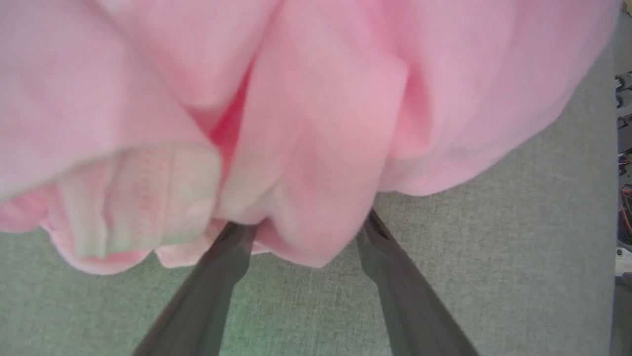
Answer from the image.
I'd like the distance from the camera to pixel (548,277). Answer: ~10.4 cm
Quick one: depth of pixel (269,275)? Answer: ~9.8 cm
What distance separates pixel (537,317) from the camera? Answer: ~10.1 cm
What depth would a depth sensor at the camera report for pixel (379,323)? Answer: ~9.5 cm
distance camera pixel (546,218) Answer: ~10.7 cm
Determine whether pixel (521,281) is positioned at a distance of less than 24 cm from the camera. Answer: yep
